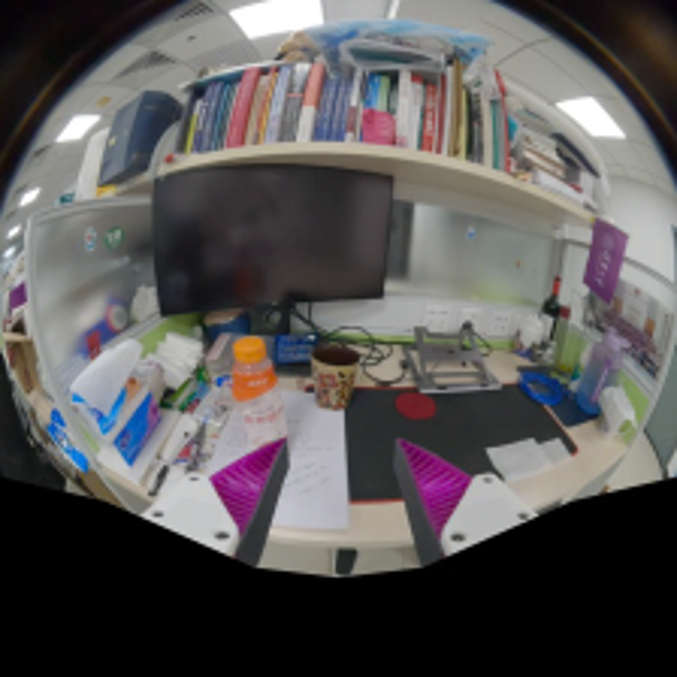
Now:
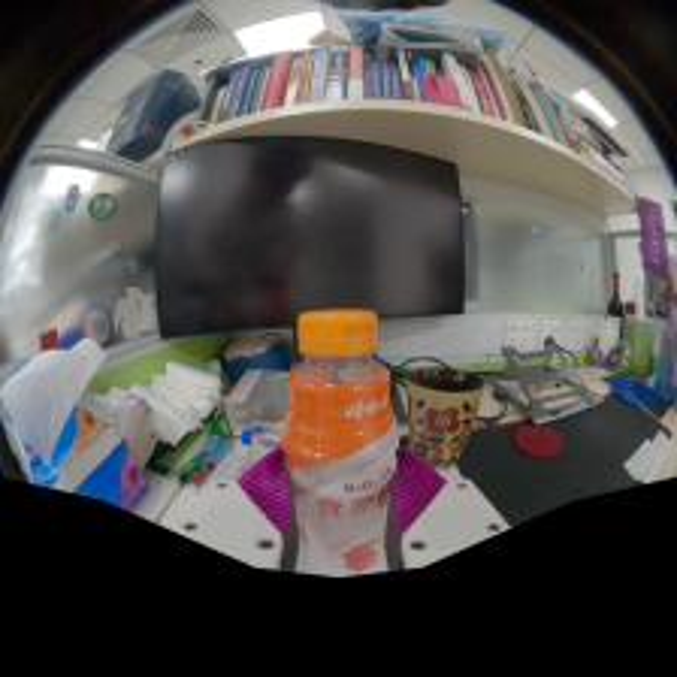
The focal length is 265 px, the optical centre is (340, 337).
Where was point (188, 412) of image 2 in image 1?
[183, 367]
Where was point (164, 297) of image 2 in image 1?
[163, 292]
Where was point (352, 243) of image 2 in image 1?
[293, 249]
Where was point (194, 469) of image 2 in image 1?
[188, 403]
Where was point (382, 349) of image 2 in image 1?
[319, 319]
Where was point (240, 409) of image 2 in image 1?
[215, 364]
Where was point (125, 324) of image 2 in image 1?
[138, 313]
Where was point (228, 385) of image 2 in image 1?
[207, 344]
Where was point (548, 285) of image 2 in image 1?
[477, 278]
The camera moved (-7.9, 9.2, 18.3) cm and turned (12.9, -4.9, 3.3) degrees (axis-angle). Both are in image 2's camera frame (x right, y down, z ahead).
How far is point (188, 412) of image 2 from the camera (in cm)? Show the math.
Match in image 1: (183, 367)
Lens distortion: too large to triangulate
Depth by eye ≈ 28.1 cm
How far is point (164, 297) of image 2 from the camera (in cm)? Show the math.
Match in image 1: (163, 292)
Lens distortion: too large to triangulate
Depth by eye ≈ 34.1 cm
